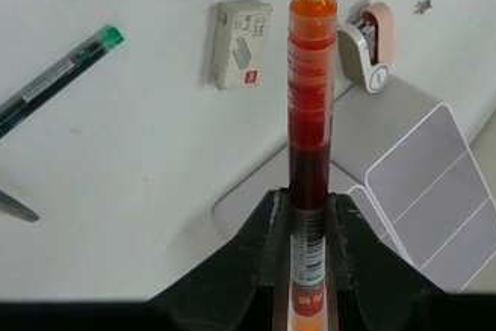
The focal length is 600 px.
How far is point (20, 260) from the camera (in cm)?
34.7
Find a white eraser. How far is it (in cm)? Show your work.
Location: (242, 21)
Endpoints: (236, 88), (245, 1)
Span in pixels = sqrt((245 - 236)^2 + (88 - 1)^2) = 87 px
Actual span ≈ 5.5 cm
Distance = focal length * actual span / span in pixels = 600 * 5.5 / 87 = 37.9 cm
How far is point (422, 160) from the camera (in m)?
0.480
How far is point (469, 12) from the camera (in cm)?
55.7
